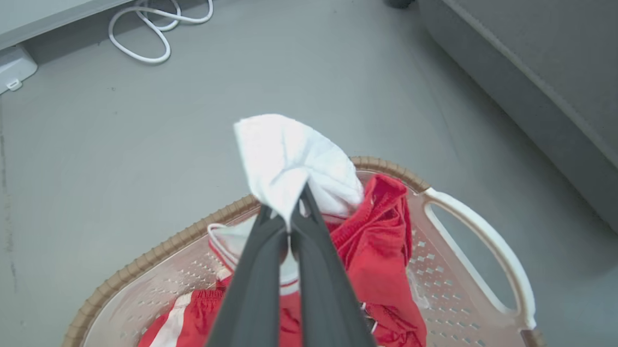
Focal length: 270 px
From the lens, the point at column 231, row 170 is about 0.38 meters away.
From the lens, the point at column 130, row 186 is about 0.36 meters away.
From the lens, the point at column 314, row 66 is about 0.46 meters away.
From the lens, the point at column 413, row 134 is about 0.43 meters away.
